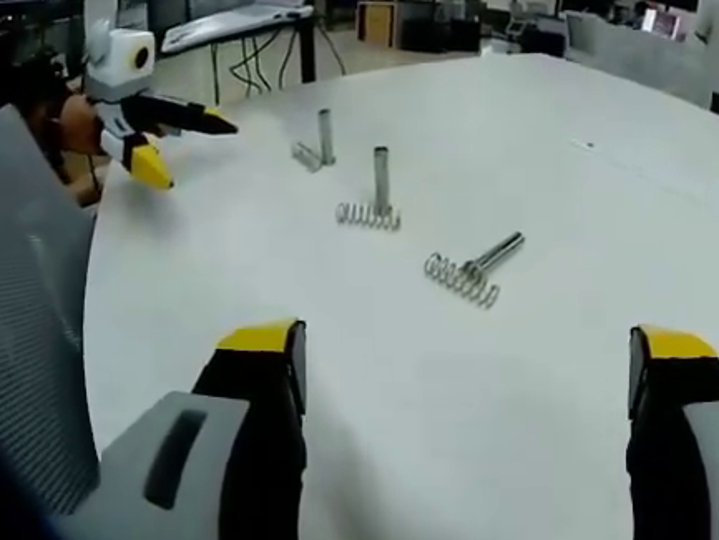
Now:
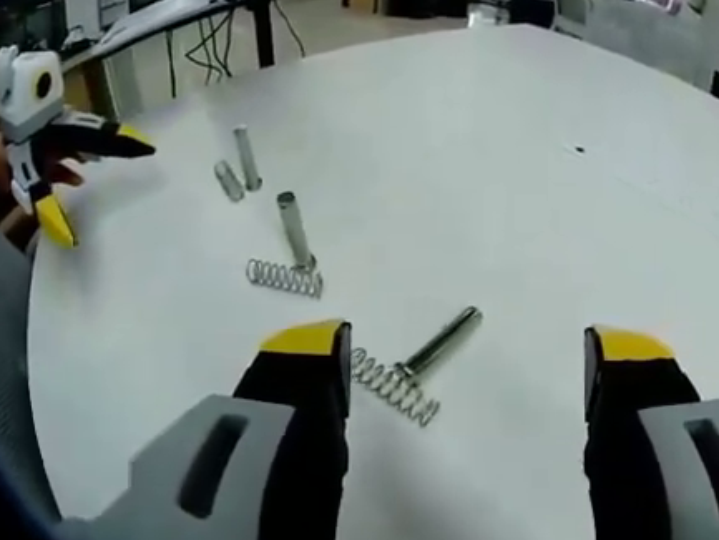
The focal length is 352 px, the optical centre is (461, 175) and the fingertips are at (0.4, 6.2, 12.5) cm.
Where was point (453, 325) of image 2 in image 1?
[505, 242]
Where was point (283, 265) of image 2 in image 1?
[368, 206]
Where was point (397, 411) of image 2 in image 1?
[466, 299]
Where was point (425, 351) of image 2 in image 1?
[489, 255]
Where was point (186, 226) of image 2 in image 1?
[269, 187]
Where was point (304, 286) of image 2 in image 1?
[385, 223]
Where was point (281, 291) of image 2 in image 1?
[366, 227]
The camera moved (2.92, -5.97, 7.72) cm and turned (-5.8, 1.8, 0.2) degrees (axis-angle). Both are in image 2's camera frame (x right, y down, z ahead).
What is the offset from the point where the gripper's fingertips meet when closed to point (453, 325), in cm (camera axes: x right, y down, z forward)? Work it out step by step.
In image 1: (505, 242)
Lens distortion: too large to triangulate
Estimated depth ≈ 18.4 cm
Right of the camera ≈ -0.4 cm
Down from the camera ≈ 8.4 cm
From the fingertips = (right, down, depth) − fingertips = (-0.4, 8.4, 18.4) − (0.4, 6.2, 12.5) = (-0.8, 2.2, 5.9) cm
Between the fingers? no
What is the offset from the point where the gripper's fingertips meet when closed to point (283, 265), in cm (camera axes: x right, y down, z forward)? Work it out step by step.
In image 1: (368, 206)
Lens distortion: too large to triangulate
Estimated depth ≈ 21.0 cm
Right of the camera ≈ -12.0 cm
Down from the camera ≈ 6.0 cm
From the fingertips = (right, down, depth) − fingertips = (-12.0, 6.0, 21.0) − (0.4, 6.2, 12.5) = (-12.4, -0.2, 8.5) cm
Between the fingers? no
